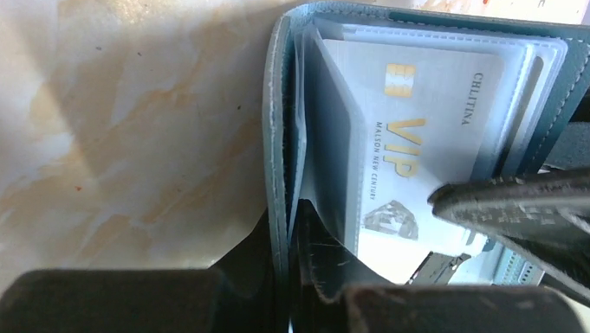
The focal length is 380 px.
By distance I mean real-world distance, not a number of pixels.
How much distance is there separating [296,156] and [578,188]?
0.082m

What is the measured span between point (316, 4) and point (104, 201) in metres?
0.085

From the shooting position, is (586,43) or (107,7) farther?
(586,43)

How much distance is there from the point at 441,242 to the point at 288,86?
0.086m

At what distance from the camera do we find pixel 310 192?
125mm

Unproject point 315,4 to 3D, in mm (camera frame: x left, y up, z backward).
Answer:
(-6, 51, -116)

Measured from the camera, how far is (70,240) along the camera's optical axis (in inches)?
3.67

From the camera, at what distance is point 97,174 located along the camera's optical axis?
0.092 metres

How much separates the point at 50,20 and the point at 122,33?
1.5 cm

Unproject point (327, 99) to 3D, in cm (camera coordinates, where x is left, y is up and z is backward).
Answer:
(-0.9, 1.9, -10.5)

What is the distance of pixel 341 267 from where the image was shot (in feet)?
0.277

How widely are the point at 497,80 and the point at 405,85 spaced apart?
2.5cm

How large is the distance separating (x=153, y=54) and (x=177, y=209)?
0.048m

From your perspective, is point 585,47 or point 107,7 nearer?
point 107,7

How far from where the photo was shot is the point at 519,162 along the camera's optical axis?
127mm

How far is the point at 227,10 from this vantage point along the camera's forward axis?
102 mm

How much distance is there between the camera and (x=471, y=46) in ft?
0.333

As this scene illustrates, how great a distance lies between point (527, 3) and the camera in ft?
1.015

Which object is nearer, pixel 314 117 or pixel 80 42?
pixel 80 42

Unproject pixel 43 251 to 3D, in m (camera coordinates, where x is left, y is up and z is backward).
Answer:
(0.061, -0.021, -0.089)

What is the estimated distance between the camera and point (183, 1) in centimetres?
9.1
